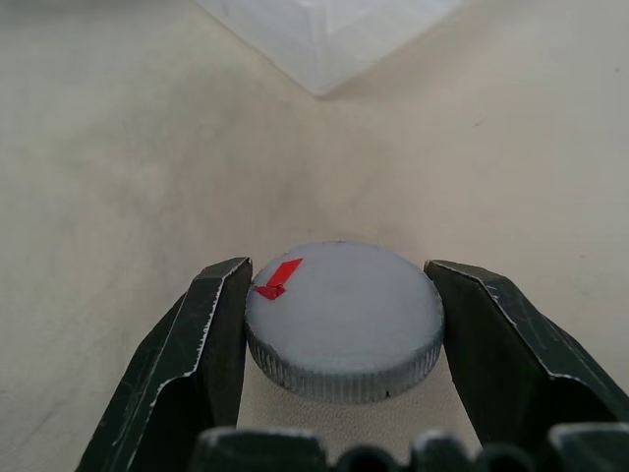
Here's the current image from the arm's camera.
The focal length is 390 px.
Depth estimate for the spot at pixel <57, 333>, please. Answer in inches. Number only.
4.8
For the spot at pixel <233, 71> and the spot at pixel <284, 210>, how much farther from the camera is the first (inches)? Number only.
1.6
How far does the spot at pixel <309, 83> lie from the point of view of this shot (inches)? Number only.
6.7
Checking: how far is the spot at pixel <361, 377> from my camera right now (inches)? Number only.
2.8
